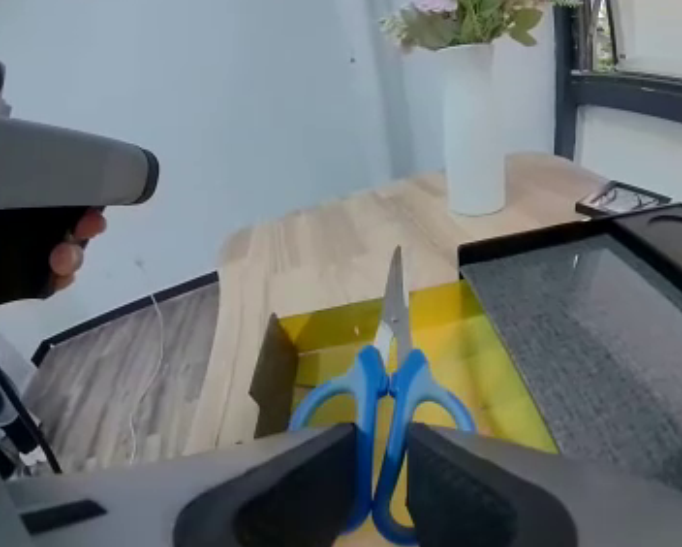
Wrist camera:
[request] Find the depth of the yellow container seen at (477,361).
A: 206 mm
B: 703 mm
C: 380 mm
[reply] A
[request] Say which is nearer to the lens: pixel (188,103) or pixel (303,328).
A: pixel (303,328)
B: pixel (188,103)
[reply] A
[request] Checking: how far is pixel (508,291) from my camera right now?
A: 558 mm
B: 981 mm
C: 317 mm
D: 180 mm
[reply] D
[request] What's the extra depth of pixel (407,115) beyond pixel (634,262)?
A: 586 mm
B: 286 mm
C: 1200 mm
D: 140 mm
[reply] C
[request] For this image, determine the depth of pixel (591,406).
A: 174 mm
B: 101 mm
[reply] B
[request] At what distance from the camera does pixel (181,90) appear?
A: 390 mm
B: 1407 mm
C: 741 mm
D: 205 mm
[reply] B
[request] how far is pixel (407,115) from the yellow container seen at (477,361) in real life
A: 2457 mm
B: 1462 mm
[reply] B
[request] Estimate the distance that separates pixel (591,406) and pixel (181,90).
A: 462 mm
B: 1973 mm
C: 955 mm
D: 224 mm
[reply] B
